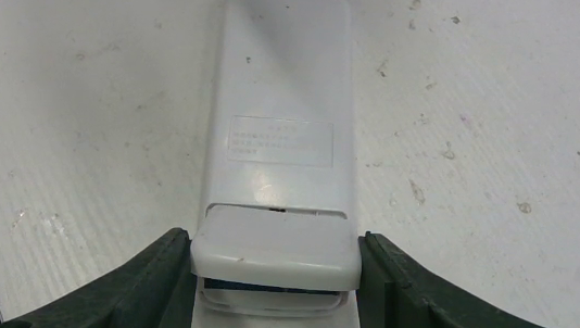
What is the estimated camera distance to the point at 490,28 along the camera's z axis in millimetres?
226

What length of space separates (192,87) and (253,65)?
0.031 metres

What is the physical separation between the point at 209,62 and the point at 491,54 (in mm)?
129

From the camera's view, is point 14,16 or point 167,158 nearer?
point 167,158

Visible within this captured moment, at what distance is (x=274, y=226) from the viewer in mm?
146

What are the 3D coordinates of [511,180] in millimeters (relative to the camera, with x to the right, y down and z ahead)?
(91, 7, 194)

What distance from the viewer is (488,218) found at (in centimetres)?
18.7

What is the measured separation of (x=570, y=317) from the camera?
0.173m

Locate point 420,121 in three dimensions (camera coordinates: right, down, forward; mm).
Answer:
(56, -18, 202)

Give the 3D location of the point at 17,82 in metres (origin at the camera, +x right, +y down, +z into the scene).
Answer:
(-0.112, -0.034, 0.193)

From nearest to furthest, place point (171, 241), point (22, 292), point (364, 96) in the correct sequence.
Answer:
point (171, 241), point (22, 292), point (364, 96)

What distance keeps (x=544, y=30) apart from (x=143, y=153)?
19.4 centimetres

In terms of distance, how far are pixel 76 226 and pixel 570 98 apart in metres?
0.216

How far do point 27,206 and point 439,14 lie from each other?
197 millimetres

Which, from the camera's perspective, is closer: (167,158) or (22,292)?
(22,292)

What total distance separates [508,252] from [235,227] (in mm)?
109

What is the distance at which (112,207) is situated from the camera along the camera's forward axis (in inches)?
6.88

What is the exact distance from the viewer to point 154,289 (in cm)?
10.0

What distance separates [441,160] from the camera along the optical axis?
195 millimetres

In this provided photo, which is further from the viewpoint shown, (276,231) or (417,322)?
(276,231)

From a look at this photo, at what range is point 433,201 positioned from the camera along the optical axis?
0.187m

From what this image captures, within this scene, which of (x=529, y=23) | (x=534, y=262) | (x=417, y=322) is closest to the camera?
(x=417, y=322)

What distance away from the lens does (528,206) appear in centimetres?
19.0
